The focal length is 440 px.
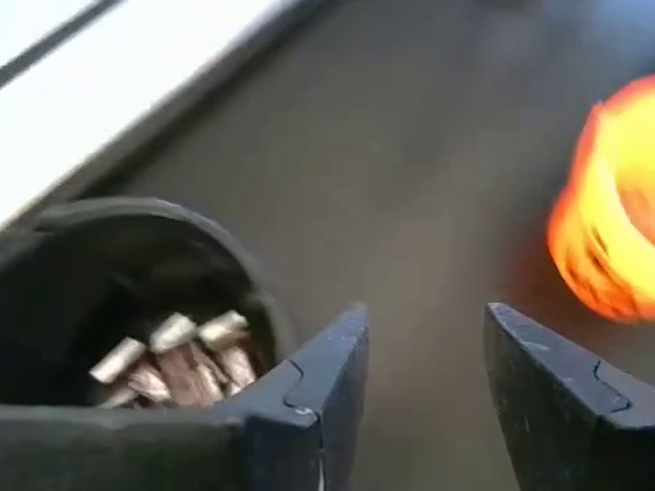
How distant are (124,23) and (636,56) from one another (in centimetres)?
52.0

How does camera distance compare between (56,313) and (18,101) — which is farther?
(18,101)

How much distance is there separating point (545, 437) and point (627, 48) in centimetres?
50.7

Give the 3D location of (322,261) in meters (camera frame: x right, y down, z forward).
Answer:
(-0.003, 0.013, 0.357)

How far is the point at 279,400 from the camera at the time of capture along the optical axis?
0.062 metres

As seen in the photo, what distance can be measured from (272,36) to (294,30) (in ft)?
0.089

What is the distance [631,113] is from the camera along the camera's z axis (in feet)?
0.869

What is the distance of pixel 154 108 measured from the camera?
1.310ft

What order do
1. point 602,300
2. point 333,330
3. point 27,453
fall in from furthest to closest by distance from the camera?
point 602,300, point 333,330, point 27,453

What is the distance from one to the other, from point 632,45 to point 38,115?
22.90 inches

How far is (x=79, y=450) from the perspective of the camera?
0.038 m

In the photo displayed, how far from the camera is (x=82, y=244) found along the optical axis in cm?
25.0

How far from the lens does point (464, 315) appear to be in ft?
1.097

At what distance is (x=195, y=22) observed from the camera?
1.509 ft

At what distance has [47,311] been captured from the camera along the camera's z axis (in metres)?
0.259

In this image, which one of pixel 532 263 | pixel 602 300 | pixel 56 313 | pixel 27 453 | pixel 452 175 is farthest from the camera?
pixel 452 175

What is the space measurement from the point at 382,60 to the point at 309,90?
0.263 feet

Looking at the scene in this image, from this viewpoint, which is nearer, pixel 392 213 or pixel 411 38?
pixel 392 213

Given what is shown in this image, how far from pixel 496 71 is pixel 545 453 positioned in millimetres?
427

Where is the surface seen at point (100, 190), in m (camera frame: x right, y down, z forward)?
(-0.187, -0.046, 0.386)

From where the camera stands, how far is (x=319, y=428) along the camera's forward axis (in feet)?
0.208

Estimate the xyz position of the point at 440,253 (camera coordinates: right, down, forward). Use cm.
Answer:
(9.3, 0.6, 35.4)

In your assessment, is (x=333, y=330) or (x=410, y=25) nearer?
(x=333, y=330)
